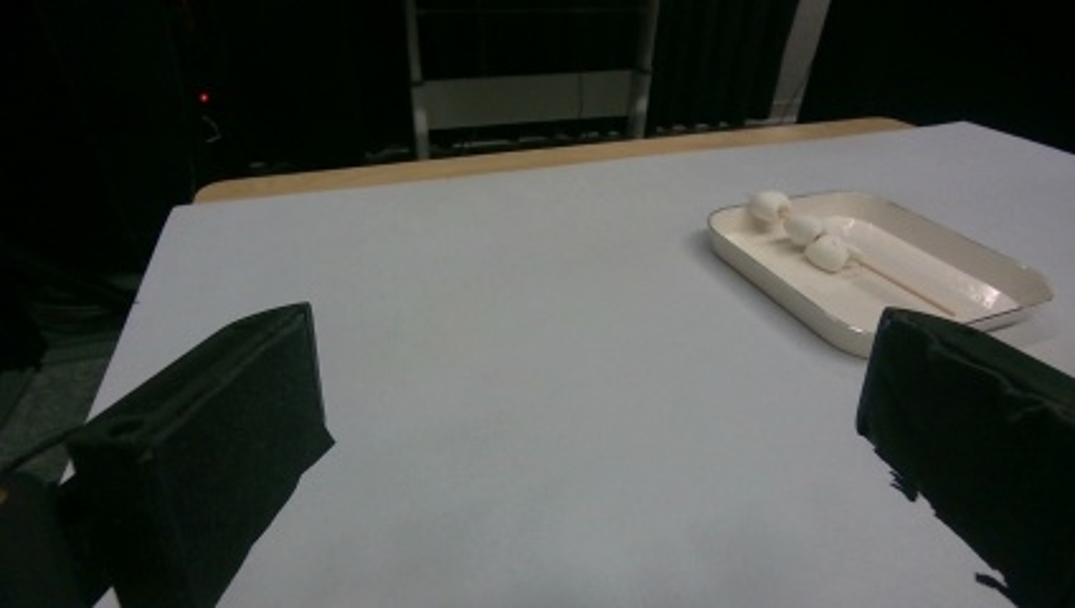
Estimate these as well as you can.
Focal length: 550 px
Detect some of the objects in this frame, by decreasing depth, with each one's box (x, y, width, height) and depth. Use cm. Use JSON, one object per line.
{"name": "white skewered ball stick", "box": [804, 233, 152, 84], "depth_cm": 33.3}
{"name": "white tray", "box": [710, 193, 342, 164], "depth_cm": 33.1}

